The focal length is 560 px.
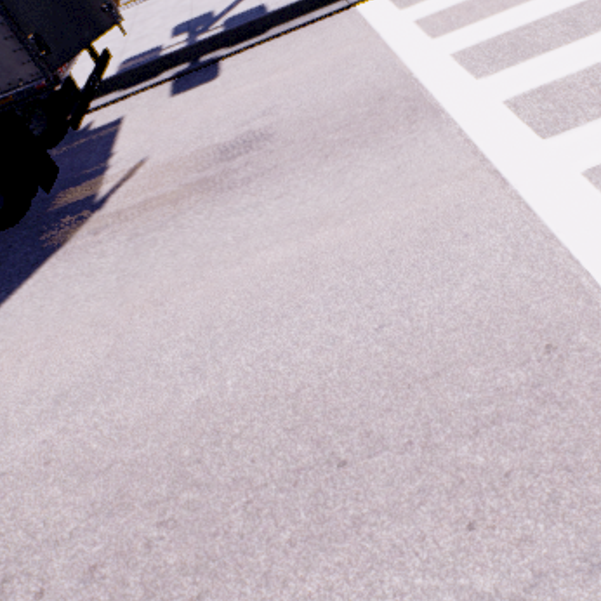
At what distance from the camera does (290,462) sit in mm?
3076

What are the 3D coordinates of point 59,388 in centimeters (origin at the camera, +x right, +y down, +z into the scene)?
(-172, 63, 430)

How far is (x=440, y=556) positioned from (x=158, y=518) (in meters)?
1.56

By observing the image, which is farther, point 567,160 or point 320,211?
point 320,211

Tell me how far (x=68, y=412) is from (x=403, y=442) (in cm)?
243

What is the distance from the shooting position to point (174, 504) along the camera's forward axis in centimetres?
319

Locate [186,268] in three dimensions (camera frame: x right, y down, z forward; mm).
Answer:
(-925, -278, 4811)

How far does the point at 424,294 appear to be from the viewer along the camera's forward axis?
11.7 feet

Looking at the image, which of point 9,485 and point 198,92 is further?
point 198,92

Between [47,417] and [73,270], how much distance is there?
1.80 metres

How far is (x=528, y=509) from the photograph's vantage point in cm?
241

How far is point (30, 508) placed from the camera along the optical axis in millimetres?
3583

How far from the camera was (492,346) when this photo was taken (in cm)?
308

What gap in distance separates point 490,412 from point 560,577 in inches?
32.6

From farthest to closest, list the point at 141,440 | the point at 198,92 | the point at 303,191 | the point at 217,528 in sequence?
the point at 198,92, the point at 303,191, the point at 141,440, the point at 217,528

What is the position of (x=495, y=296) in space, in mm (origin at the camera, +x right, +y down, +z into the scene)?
(1223, -29, 3328)

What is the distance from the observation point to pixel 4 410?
4.36 m

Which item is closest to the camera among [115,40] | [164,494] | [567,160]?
[164,494]

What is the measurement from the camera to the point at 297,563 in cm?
268

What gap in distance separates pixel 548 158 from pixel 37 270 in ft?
15.8

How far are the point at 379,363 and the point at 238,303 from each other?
135 cm

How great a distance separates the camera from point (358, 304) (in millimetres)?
3730

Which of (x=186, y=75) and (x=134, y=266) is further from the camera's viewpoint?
(x=186, y=75)
